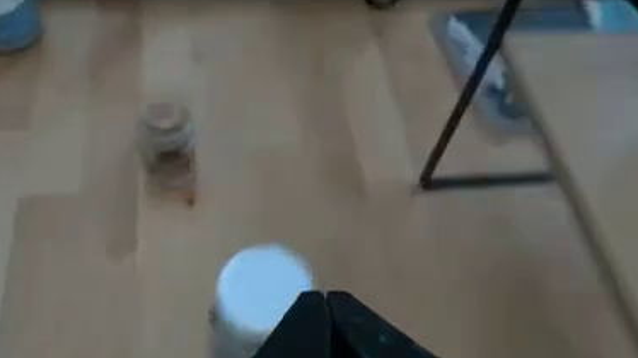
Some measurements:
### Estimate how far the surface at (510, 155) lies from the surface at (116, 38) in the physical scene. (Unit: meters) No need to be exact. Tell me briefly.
That's roughly 0.36 m.

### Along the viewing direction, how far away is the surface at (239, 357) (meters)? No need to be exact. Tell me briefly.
Estimated at 0.28 m.

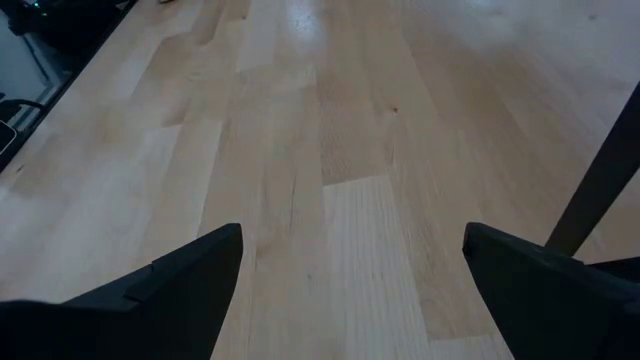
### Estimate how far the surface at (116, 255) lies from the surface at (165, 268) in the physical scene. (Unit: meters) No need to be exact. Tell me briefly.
That's roughly 0.19 m.

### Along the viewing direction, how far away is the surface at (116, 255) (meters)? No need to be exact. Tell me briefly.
Estimated at 0.22 m.

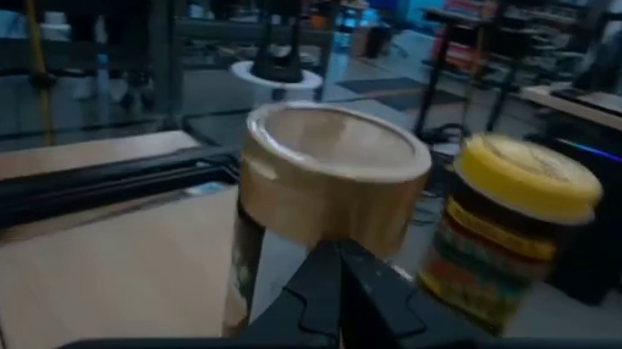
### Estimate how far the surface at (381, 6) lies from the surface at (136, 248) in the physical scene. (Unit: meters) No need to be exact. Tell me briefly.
That's roughly 4.73 m.

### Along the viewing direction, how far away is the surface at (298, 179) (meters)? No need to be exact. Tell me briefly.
Estimated at 0.10 m.

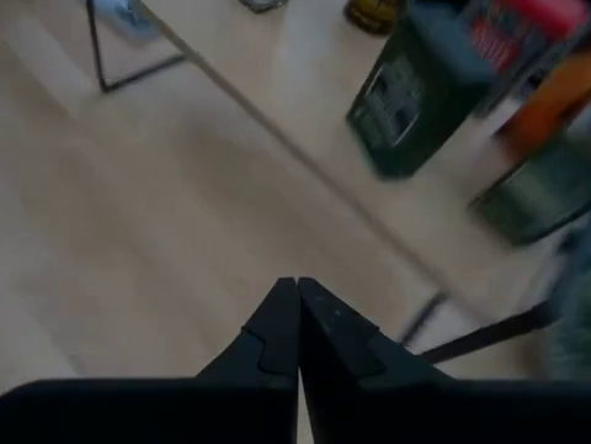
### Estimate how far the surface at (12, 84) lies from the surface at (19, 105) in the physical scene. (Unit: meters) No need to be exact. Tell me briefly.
That's roughly 0.03 m.

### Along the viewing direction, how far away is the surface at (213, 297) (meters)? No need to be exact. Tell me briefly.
Estimated at 0.34 m.

